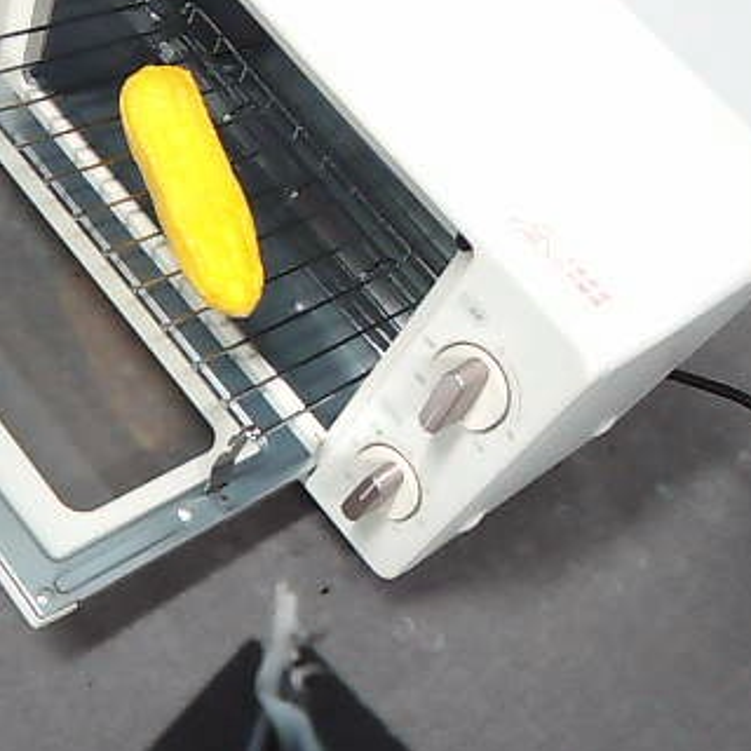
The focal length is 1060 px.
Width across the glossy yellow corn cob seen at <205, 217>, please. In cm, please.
3.8 centimeters
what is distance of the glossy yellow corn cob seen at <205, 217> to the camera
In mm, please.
It's 467 millimeters away.
